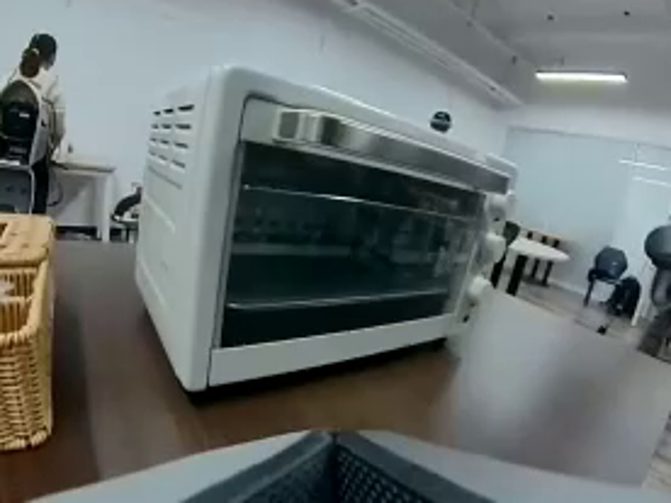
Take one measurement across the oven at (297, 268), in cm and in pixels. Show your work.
True size ≈ 25.1 cm
Edges: (265, 377), (348, 97)
Apparent size = √((348 − 265)² + (377 − 97)²) = 292 px
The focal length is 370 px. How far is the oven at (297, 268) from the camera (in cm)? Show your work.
Distance from the camera = focal length × true size ÷ apparent size = 370 × 25.1 ÷ 292 = 31.8 cm
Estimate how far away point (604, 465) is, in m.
0.28
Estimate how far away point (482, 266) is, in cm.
47.9
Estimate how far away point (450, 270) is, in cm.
46.8
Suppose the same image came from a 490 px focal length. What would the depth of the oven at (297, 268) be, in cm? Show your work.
Distance from the camera = focal length × true size ÷ apparent size = 490 × 25.1 ÷ 292 = 42.1 cm
